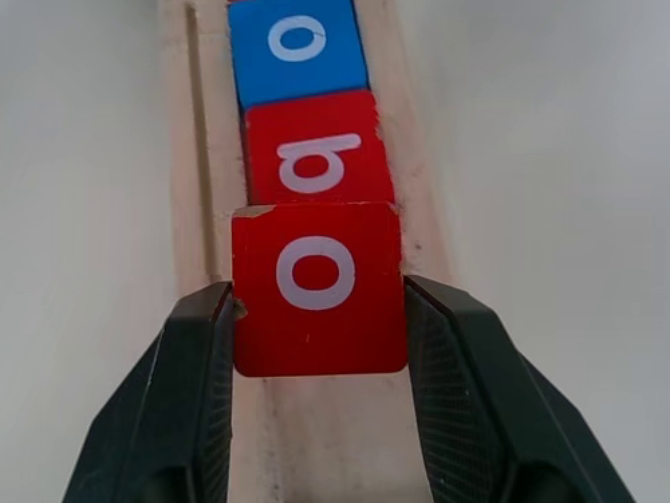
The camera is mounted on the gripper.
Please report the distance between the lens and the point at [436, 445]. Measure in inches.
3.2in.
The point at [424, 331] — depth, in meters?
0.086m.
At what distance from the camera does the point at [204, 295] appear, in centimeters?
9.1cm.
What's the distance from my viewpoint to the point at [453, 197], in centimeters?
12.9cm.
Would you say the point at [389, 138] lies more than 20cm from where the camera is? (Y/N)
N.
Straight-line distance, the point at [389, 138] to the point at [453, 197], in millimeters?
21mm.
